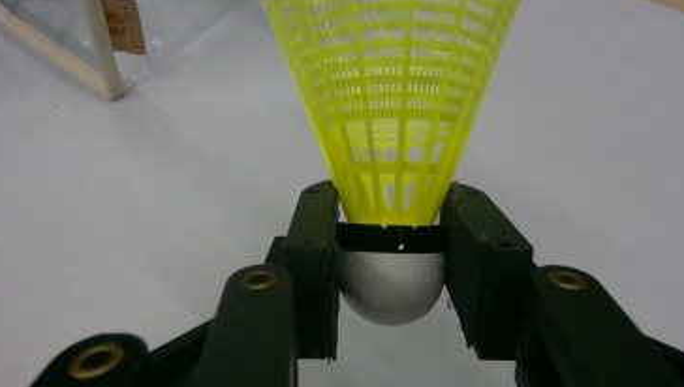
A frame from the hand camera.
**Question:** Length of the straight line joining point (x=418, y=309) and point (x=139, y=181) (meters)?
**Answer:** 0.177 metres.

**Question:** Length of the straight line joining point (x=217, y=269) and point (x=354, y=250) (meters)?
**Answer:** 0.119 metres.

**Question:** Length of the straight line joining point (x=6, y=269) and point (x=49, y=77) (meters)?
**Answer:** 0.129 metres.

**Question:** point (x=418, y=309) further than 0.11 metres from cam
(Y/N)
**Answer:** N.

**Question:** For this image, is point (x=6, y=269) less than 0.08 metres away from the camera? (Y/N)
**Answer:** N.

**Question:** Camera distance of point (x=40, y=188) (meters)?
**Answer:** 0.212 metres.

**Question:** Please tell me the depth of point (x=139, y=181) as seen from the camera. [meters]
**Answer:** 0.213 metres.

